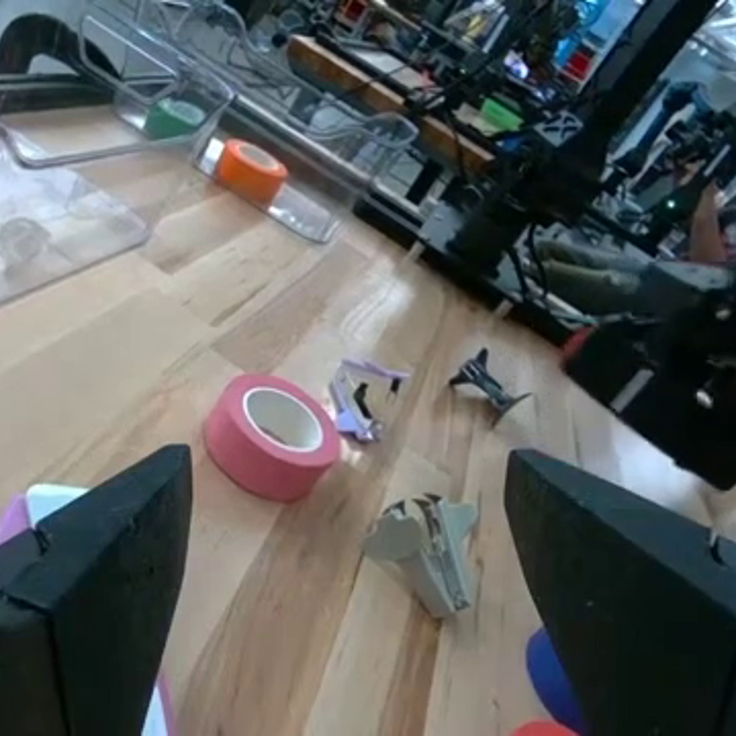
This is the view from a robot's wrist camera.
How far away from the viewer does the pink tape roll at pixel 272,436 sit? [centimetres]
About 32 centimetres
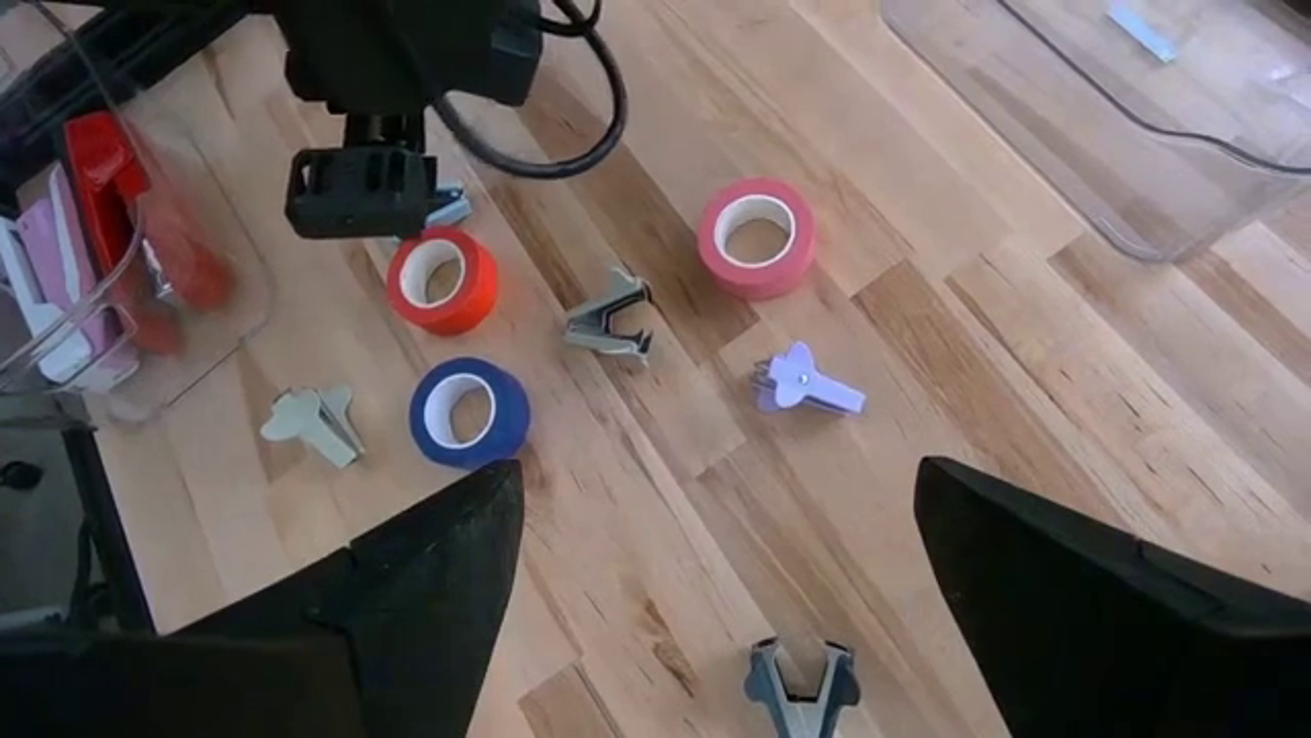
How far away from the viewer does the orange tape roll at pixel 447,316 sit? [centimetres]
About 38 centimetres
